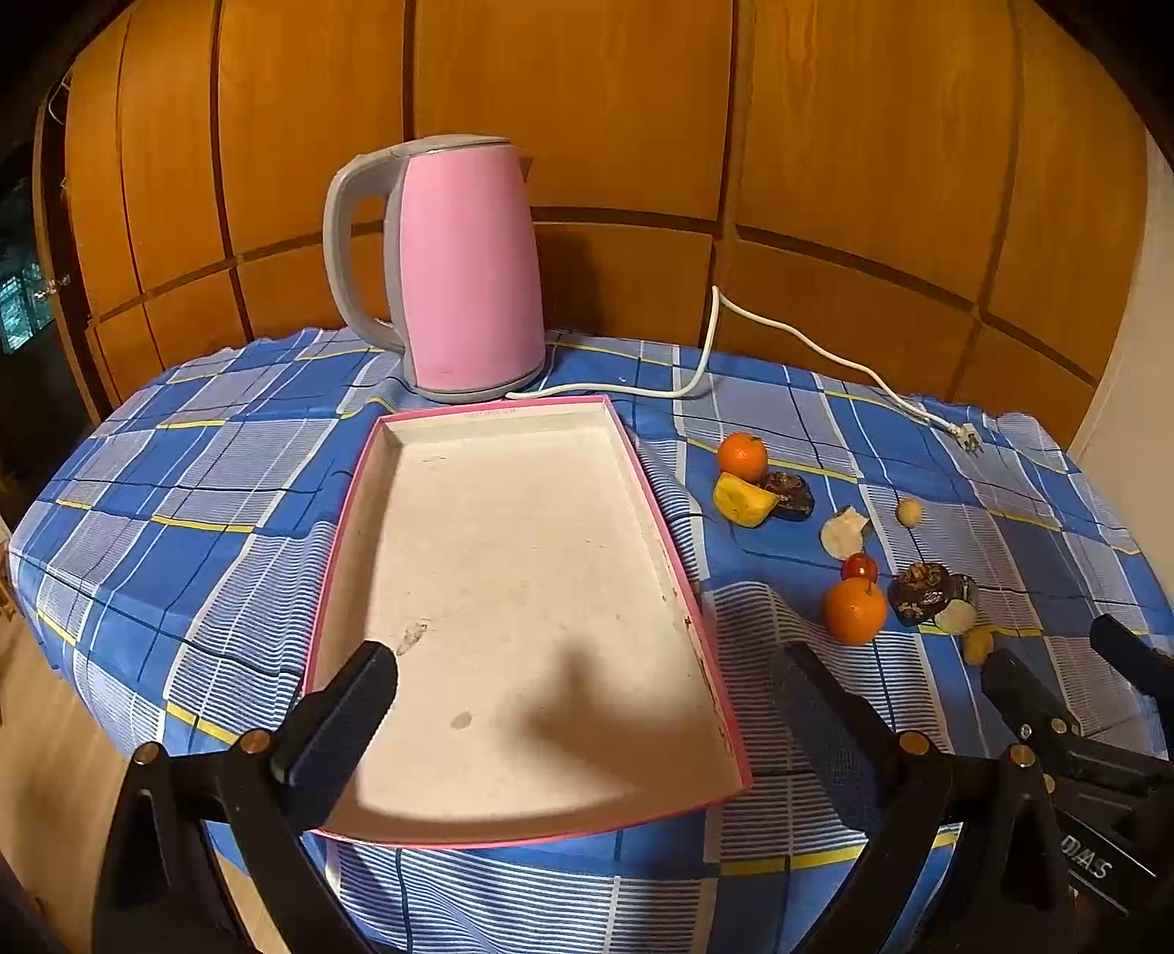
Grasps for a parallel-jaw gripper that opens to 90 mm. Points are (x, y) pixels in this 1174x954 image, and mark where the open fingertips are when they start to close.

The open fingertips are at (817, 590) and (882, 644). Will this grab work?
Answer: Yes

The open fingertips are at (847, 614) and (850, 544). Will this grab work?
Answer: No

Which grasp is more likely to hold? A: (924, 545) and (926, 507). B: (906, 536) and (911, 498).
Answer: B

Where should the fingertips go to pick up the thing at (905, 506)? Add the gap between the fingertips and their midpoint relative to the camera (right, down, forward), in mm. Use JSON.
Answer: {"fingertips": [[881, 500], [934, 531]], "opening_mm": 58, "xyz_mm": [276, 3, 310]}

